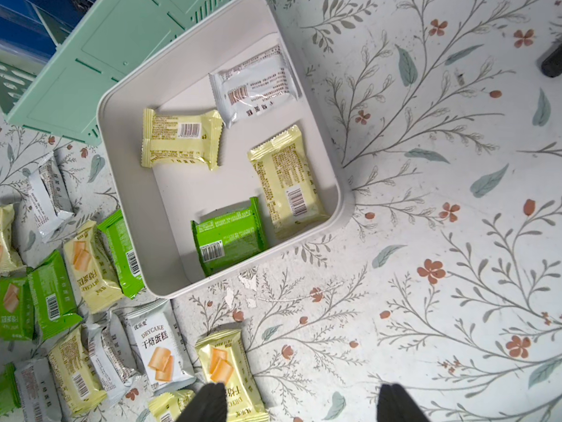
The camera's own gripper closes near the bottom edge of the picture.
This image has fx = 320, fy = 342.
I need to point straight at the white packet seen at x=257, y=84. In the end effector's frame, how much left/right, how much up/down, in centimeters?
It's 4.5 centimeters left and 6.3 centimeters up in the gripper's frame.
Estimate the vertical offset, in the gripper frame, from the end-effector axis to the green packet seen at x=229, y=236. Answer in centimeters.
It's 5.4 centimeters down.
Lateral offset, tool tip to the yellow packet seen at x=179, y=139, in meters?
About 0.125 meters left, I think.
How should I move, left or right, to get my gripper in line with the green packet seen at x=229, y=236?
Left, no doubt.
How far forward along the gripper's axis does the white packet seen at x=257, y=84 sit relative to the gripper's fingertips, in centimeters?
Around 24.4 centimeters to go.
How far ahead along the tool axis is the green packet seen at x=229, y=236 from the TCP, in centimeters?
Approx. 19.0 centimeters.
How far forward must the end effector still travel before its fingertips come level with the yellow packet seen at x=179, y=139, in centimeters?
24.5 centimeters more.
